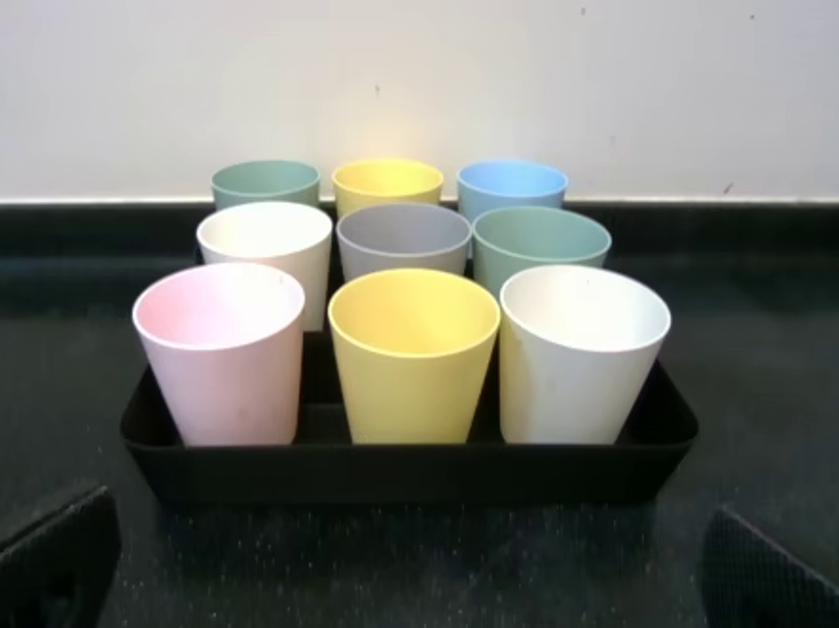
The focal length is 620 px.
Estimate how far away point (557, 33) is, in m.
0.428
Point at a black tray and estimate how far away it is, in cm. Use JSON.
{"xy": [317, 471], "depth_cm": 27.2}
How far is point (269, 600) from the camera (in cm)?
24.8
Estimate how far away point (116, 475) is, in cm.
30.7
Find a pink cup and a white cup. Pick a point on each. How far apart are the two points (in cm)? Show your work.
Pink cup: at (220, 311), depth ~ 30.6 cm
White cup: at (586, 324), depth ~ 30.1 cm
Offset across the image ~ 18.1 cm
Depth offset = 30.6 - 30.1 = 0.5 cm
Straight-line distance = sqrt(offset across the image**2 + depth offset**2) = sqrt(18.1**2 + 0.5**2) = 18.1 cm
